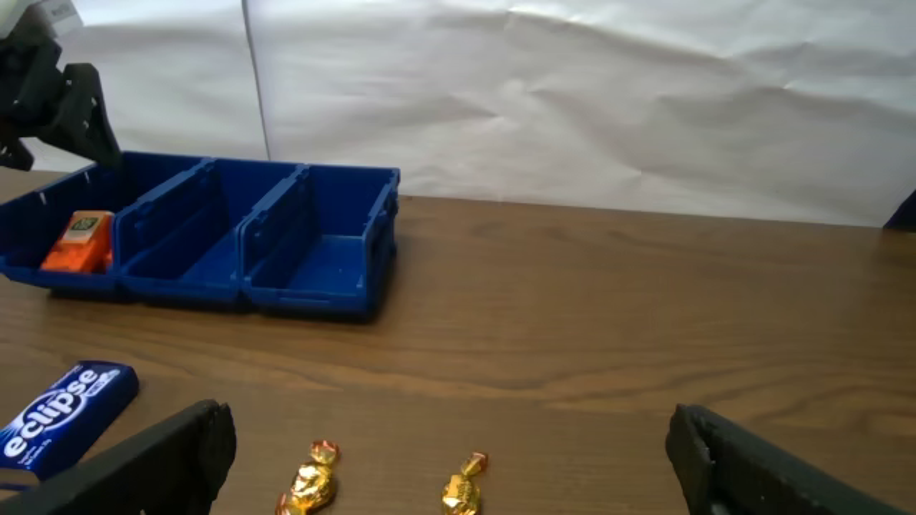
Q1. tcp to the gold-wrapped candy seen at (x=312, y=487) along the approach axis, how far
a. 9 cm b. 4 cm c. 19 cm
A1. a. 9 cm

Q2. Do we move right or left to line up with the gold-wrapped candy seen at (x=312, y=487)?
a. right b. left
A2. b. left

Q3. left/right + up/down from the tool axis to the blue packet seen at (x=55, y=429)
a. left: 22 cm; down: 13 cm b. left: 22 cm; up: 13 cm c. right: 22 cm; down: 13 cm d. right: 22 cm; up: 13 cm
A3. a. left: 22 cm; down: 13 cm

Q4. Which way must you shift to be aligned with the blue box seen at (x=244, y=233): left or right?
a. right b. left
A4. b. left

Q5. What's the camera depth reading for the blue box seen at (x=244, y=233)?
a. 36 cm b. 61 cm
A5. a. 36 cm

Q6. How much more must the gripper move forward for its fingers to be level with the blue packet seen at (x=55, y=429)?
a. 17 cm b. 10 cm
A6. b. 10 cm

